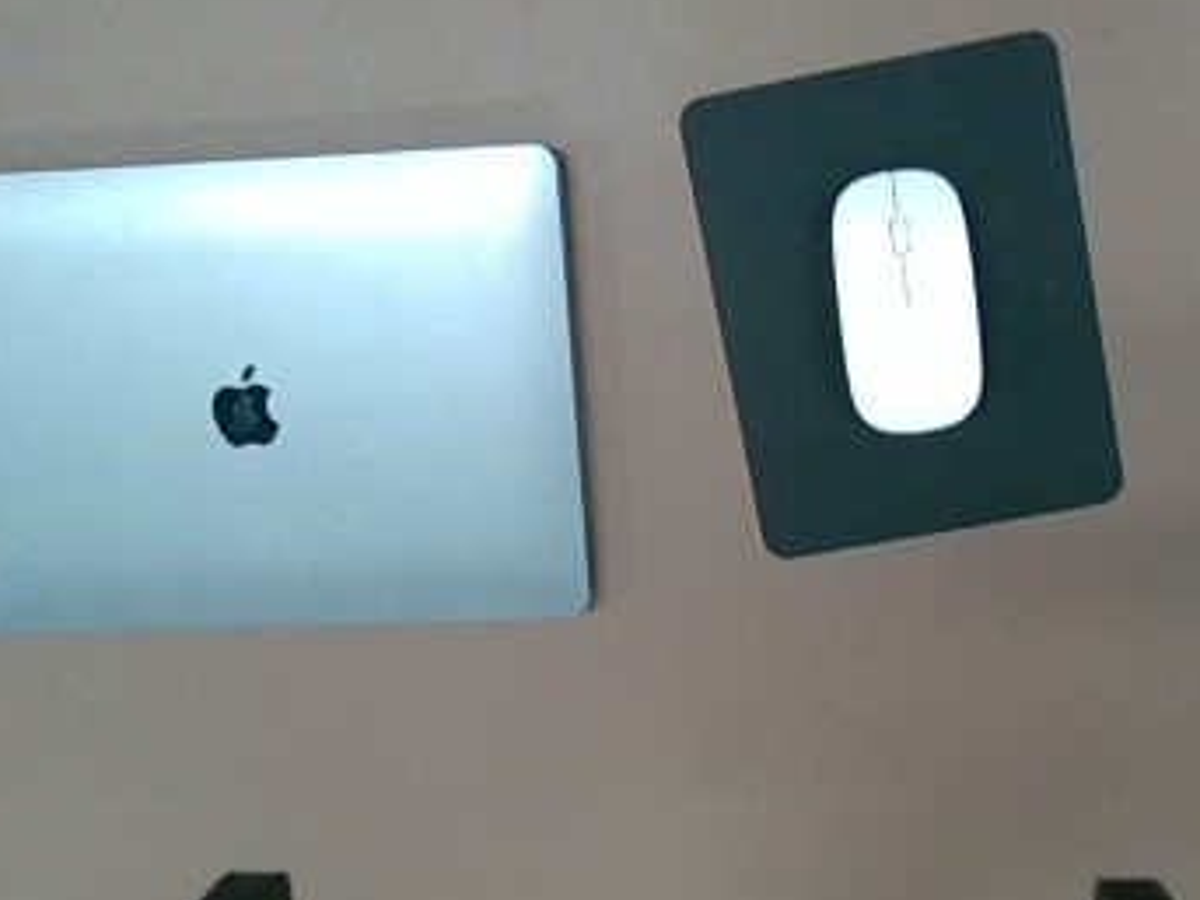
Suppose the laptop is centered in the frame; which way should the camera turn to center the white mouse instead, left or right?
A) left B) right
B
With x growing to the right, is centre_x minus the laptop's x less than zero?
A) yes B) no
B
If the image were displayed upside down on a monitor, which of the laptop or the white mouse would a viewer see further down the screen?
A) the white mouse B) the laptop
A
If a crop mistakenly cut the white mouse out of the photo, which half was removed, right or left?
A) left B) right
B
